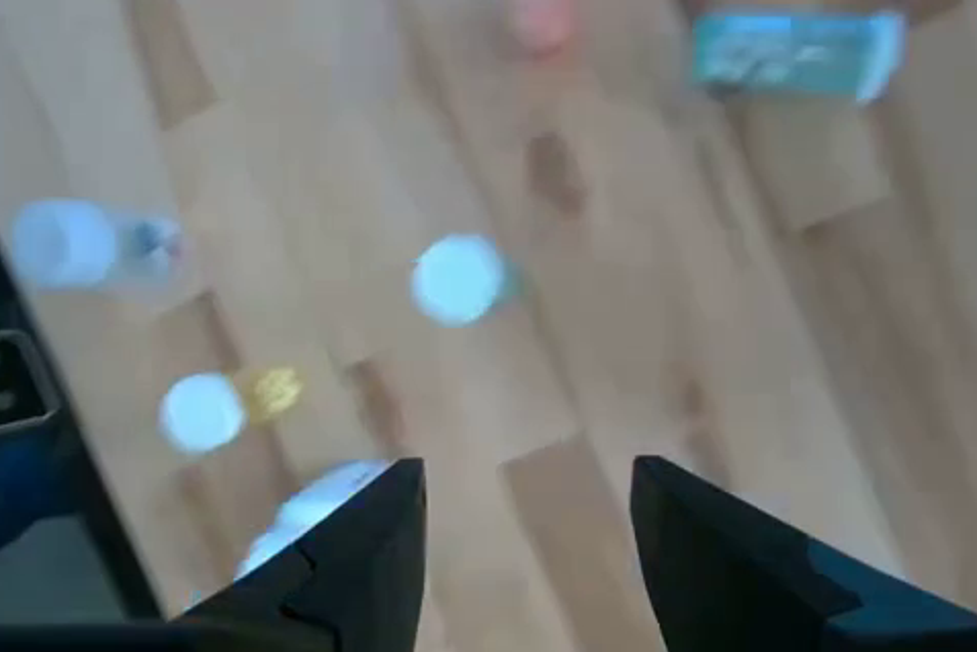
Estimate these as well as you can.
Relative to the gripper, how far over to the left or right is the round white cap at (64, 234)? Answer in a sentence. Lining my fingers up with the round white cap at (64, 234) takes a sideways move of 160mm to the left.
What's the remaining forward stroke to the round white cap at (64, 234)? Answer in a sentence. The remaining forward travel before the fingers are even with the round white cap at (64, 234) is 143mm.
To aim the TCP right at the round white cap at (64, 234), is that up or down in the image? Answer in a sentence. Pointing the TCP at the round white cap at (64, 234) means moving it in the image up.
